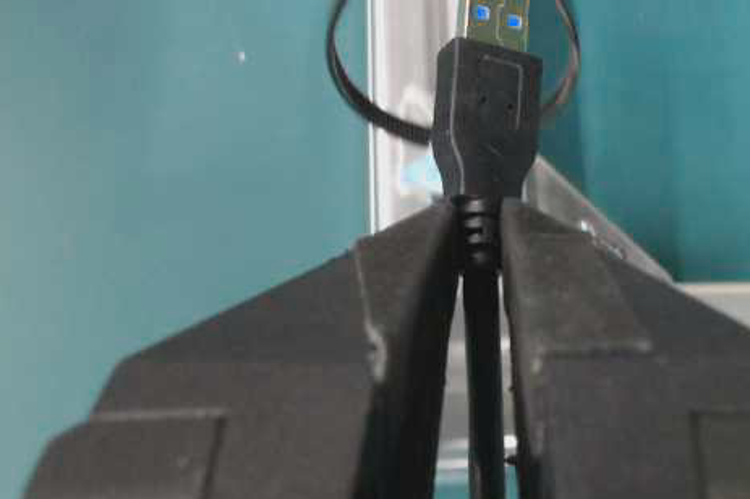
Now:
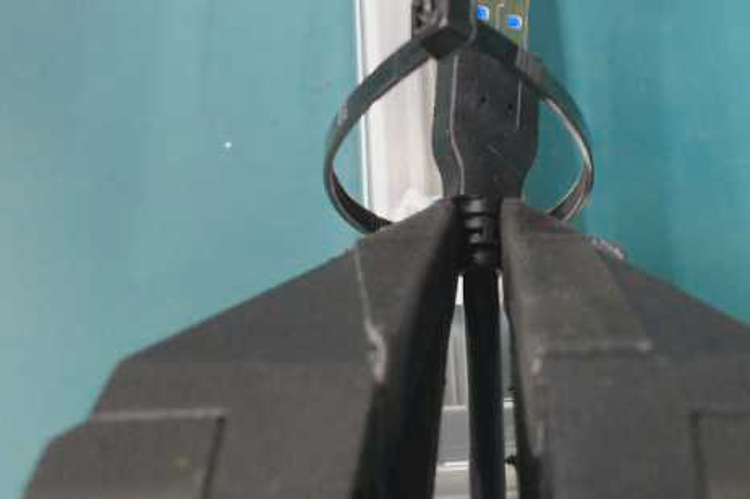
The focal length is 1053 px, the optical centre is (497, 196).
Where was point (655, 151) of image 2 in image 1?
[651, 79]
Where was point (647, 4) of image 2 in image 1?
out of view
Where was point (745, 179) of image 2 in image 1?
[740, 108]
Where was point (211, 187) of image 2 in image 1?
[217, 97]
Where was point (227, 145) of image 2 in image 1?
[241, 56]
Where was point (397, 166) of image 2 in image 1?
[397, 72]
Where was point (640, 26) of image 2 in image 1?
out of view
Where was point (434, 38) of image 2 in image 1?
out of view
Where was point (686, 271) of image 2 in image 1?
[678, 193]
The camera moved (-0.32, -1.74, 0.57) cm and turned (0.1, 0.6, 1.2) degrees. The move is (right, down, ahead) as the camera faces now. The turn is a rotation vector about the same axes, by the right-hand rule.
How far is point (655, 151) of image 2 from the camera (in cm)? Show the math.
In image 1: (651, 79)
Lens distortion: small
Without the rotation = (651, 79) rotated by (-0.1, -0.6, -1.2) degrees = (637, 78)
Parallax in y = 78 - 151 = -73 px
Pixels from centre = 78 - 196 = -118 px
Depth = (focal length · move down - pixels from centre · move ahead) / parallax = (1053 · (-1.74) - (-118) · 0.57) / (-73) = (-1832.22 - (-67.26)) / (-73) = -1764.96 / (-73) = 24.2 cm
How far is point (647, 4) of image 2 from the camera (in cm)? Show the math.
In image 1: out of view, so can't triangulate
Depth ≈ 26.1 cm
